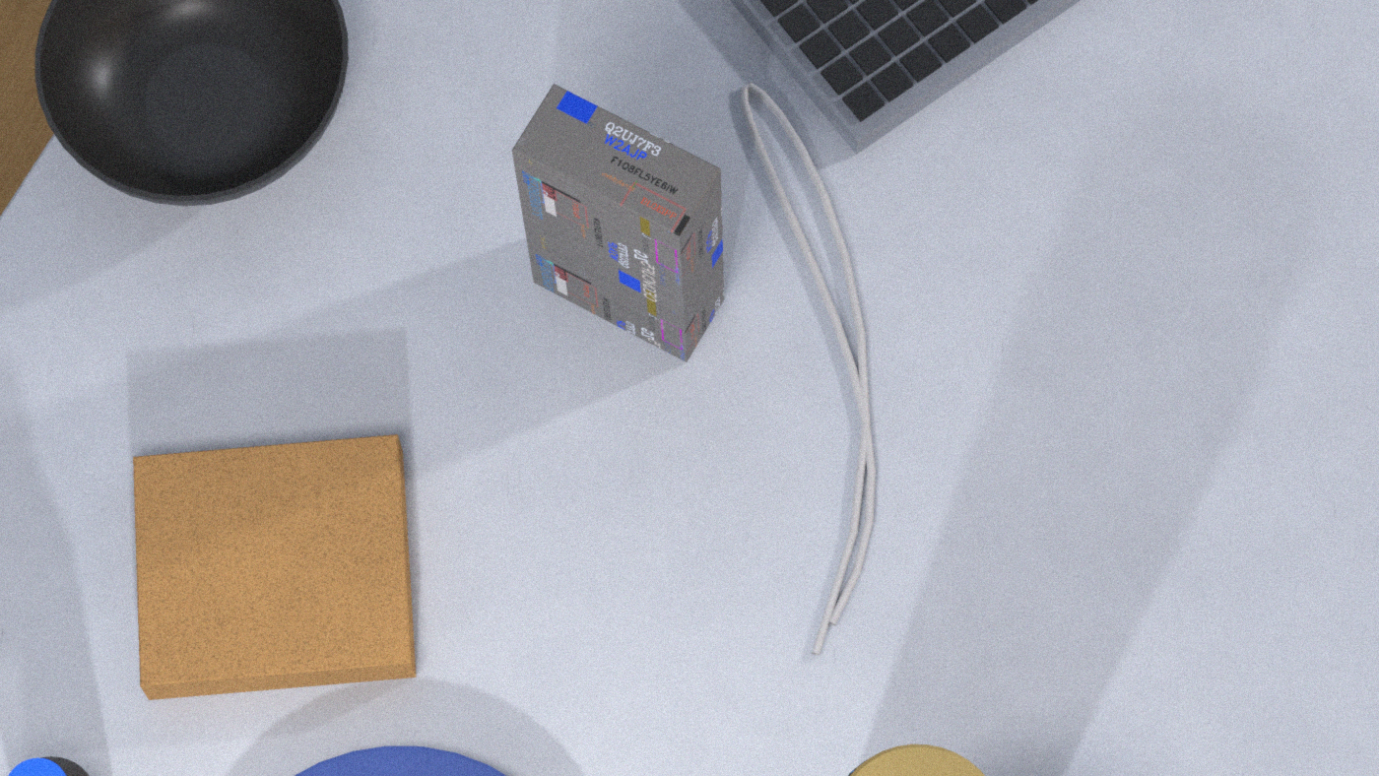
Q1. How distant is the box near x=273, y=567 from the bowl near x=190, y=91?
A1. My estimate is 28 centimeters.

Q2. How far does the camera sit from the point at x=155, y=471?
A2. 179 centimeters or so.

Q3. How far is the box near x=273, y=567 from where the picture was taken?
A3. Around 177 centimeters.

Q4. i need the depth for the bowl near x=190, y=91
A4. Looks like 189 centimeters.

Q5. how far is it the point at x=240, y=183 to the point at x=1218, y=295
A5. About 51 centimeters apart.

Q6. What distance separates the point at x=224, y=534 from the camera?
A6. Estimated at 178 centimeters.

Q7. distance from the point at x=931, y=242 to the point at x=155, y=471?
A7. It's about 42 centimeters.

